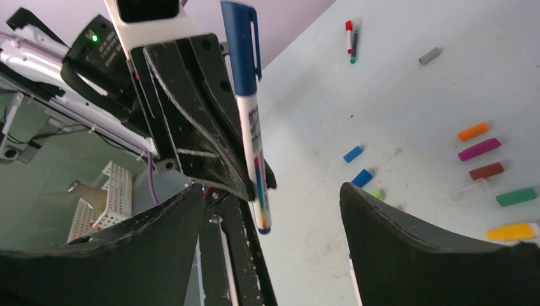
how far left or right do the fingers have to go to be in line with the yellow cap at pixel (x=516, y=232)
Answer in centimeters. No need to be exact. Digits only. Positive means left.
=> -24
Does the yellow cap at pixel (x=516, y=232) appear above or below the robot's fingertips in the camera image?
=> below
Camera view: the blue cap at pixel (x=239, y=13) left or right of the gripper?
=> left
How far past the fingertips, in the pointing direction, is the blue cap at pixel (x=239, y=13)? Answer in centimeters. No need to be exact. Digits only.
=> 4
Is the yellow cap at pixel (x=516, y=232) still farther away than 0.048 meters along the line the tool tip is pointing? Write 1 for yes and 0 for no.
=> 0
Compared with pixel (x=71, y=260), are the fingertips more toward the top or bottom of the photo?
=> top
